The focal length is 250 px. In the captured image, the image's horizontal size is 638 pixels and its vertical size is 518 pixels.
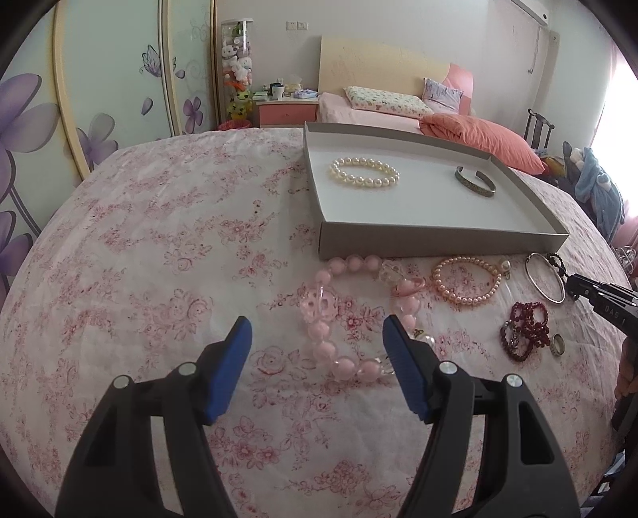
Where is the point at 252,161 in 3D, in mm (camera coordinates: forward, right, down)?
(270, -78, -118)

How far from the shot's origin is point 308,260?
6.87 inches

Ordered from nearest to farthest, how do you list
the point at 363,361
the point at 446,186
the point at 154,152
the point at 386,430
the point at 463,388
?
the point at 463,388, the point at 386,430, the point at 363,361, the point at 446,186, the point at 154,152

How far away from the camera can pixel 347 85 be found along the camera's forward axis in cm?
167.1

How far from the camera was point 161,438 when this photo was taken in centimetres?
8.4

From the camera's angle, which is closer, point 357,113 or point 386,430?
point 386,430

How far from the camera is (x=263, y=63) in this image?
59.73 inches

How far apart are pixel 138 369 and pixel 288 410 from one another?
9.4 centimetres

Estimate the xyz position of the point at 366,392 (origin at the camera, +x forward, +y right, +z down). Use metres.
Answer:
(0.117, 0.026, 0.071)

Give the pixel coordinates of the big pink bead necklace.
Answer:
[331,319]

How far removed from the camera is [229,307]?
0.144 meters

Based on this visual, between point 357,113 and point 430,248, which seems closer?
point 430,248

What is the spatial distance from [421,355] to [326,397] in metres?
0.060

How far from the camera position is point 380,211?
0.216 meters

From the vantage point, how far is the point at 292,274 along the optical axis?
16.6 centimetres

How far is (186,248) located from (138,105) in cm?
116.1

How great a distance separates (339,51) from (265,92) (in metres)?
0.697

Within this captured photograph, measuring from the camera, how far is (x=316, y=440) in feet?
0.322
